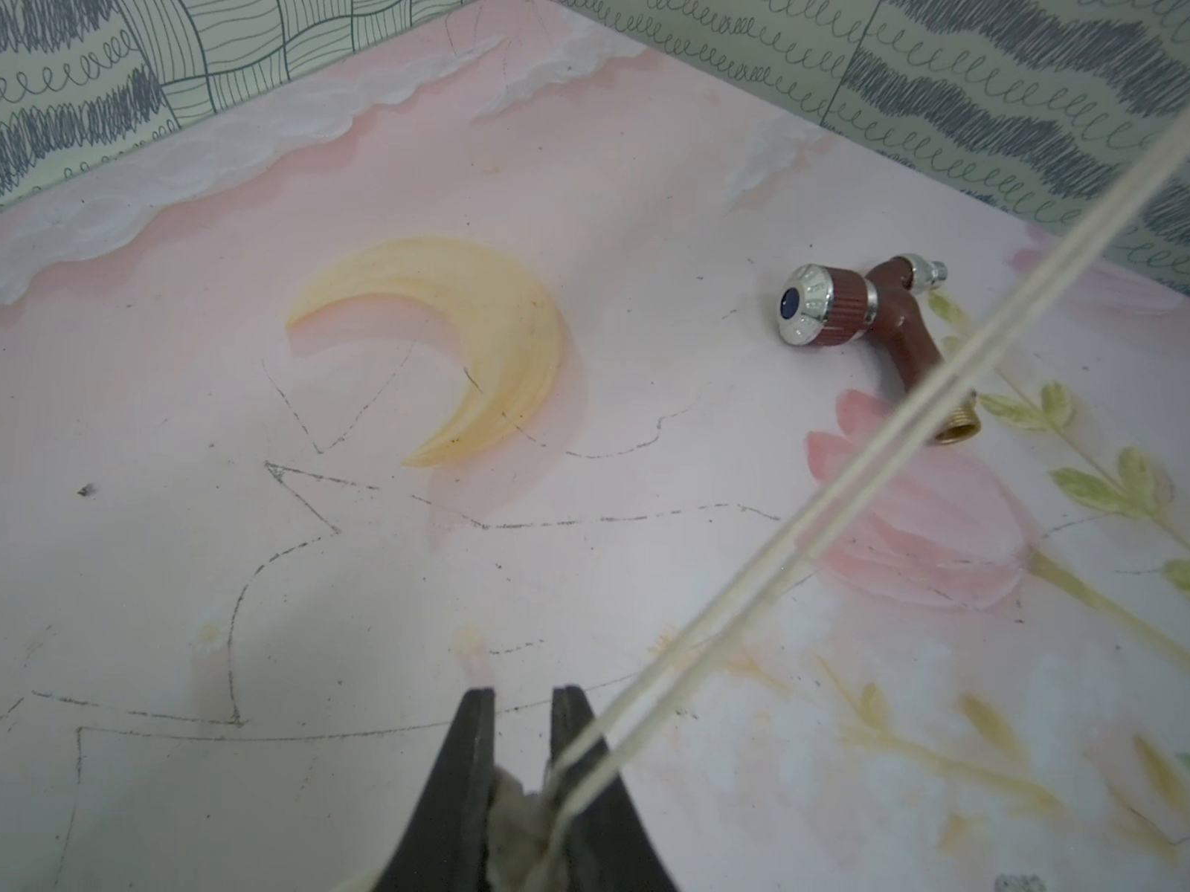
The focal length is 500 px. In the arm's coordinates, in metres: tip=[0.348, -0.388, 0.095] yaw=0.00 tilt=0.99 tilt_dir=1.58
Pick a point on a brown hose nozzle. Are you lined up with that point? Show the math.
Brown hose nozzle: at (875, 311)
Spot straight below the gripper: (528, 728)
Offset right in the picture ≈ 0.180 m
Offset up in the picture ≈ 0.175 m
Picture right, in the arm's axes = (cos(yaw), sin(yaw)) = (cos(0.00), sin(0.00)) = (1.000, 0.000)
Picture up, in the arm's axes = (-sin(yaw), cos(yaw)) = (0.000, 1.000)
Move = offset right × picture right + offset up × picture up = 0.180 × (1.000, 0.000) + 0.175 × (0.000, 1.000) = (0.180, 0.175) m
New position = tip + move = (0.348, -0.388) + (0.180, 0.175) = (0.528, -0.213) m
Length of the move = √(0.180² + 0.175²) = 0.251 m
Lined up (within 0.02 m)? 0.251 ≥ 0.02, so no
